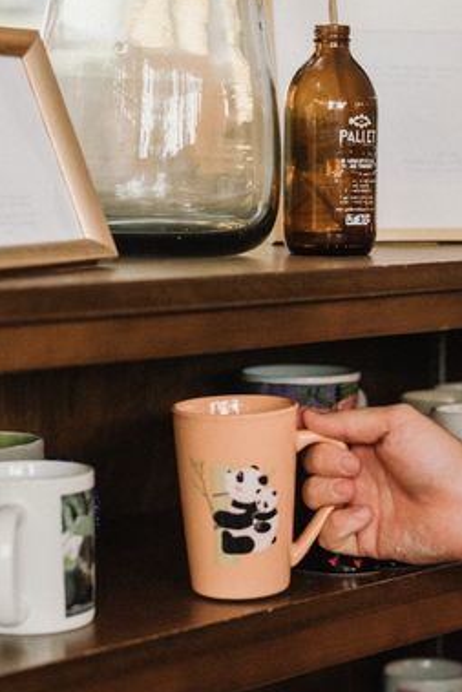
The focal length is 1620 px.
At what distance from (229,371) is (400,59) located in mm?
343

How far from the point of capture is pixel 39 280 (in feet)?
3.39

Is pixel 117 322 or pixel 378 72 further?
pixel 378 72

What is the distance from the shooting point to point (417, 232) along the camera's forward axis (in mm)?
1501

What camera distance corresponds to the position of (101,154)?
1266mm

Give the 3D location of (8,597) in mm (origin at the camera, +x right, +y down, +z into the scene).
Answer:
(-146, 166, 1066)

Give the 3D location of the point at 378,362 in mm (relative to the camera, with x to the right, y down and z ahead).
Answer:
(162, 18, 1771)

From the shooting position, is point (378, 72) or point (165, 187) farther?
point (378, 72)

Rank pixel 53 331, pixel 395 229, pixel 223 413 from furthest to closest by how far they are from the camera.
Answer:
pixel 395 229, pixel 223 413, pixel 53 331

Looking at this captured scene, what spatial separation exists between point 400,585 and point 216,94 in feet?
1.36

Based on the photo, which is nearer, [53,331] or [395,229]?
[53,331]

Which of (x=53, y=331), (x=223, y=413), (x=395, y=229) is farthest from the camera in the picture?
(x=395, y=229)

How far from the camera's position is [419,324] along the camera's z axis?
1270 millimetres

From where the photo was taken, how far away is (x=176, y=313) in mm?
1084

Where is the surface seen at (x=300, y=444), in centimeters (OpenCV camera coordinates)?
(5, 8, 123)

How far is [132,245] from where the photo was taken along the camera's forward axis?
4.14 feet

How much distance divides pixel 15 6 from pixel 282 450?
1.98m

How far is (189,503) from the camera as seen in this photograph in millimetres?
1178

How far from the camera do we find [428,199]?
1.51 m

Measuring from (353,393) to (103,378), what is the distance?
251mm

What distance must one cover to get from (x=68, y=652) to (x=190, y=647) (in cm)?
10

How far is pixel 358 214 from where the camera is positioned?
134cm

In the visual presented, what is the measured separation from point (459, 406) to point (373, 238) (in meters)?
0.19
